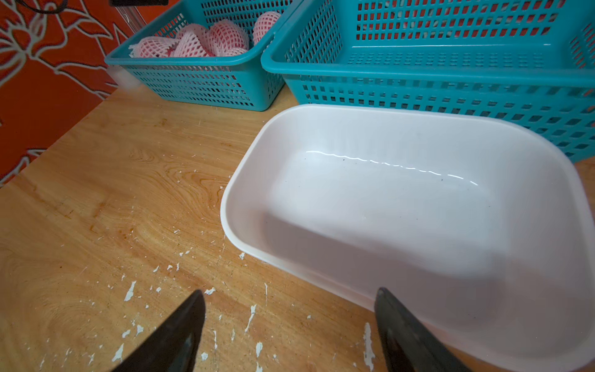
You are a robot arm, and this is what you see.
Question: Along the tool's pointing axis, how far past the tip is the white tray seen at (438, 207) in m? Answer in JSON.
Answer: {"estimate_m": 0.111}

Question: to reach the white tray do the jaws go right? Answer in JSON.
Answer: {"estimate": true}

